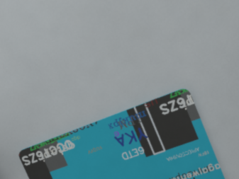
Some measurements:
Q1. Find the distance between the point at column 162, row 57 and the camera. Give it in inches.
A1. 5.9 inches

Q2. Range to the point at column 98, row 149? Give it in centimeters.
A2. 15.7 centimeters

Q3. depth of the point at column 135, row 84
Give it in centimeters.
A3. 15.2 centimeters

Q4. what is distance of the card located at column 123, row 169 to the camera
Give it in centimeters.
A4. 15.8 centimeters

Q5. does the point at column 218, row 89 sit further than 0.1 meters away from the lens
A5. yes

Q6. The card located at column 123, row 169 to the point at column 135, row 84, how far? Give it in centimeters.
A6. 4.0 centimeters

